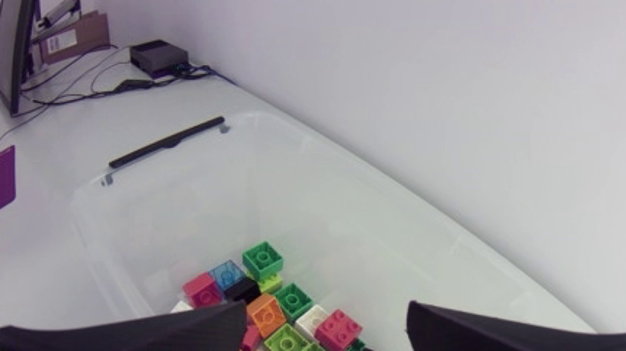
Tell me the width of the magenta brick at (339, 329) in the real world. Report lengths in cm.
Roughly 3.6 centimeters

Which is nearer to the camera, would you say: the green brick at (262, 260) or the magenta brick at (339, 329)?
The magenta brick

